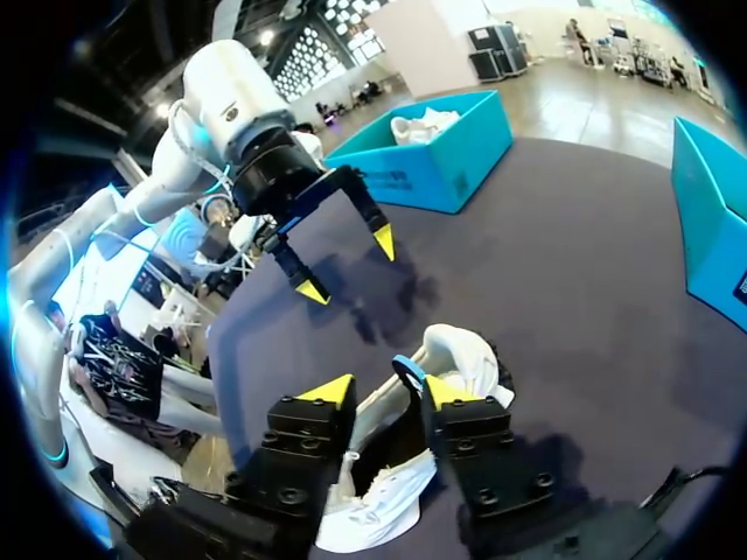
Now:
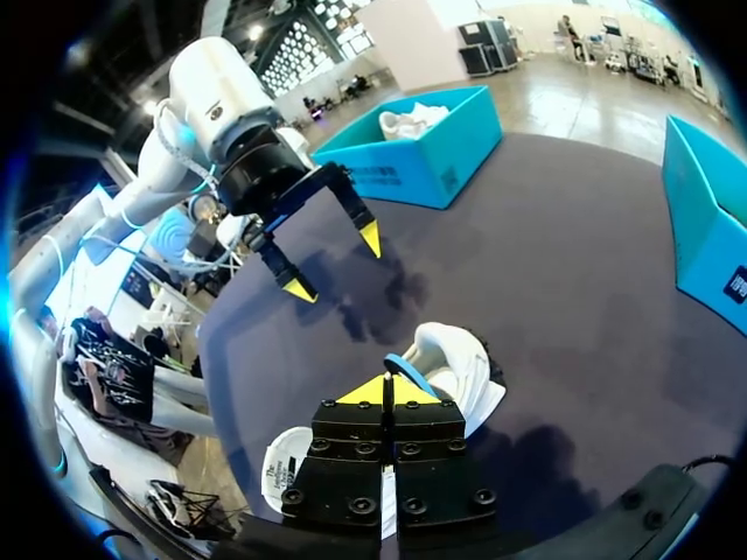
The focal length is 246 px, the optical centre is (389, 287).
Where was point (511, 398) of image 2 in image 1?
[520, 403]
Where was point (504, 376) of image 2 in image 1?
[513, 380]
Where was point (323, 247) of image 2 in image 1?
[336, 251]
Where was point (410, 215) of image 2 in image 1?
[422, 219]
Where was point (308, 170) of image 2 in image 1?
[323, 173]
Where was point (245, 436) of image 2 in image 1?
[252, 436]
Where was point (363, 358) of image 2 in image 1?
[374, 360]
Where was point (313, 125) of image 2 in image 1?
[326, 130]
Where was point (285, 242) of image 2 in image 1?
[298, 243]
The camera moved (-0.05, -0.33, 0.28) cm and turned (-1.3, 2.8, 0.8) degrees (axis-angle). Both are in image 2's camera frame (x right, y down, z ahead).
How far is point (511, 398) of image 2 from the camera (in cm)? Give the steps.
In image 1: (520, 403)
Lens distortion: too large to triangulate
Depth by eye: about 21.4 cm
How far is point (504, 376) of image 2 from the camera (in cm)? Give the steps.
In image 1: (513, 380)
Lens distortion: too large to triangulate
Depth by eye: about 23.0 cm
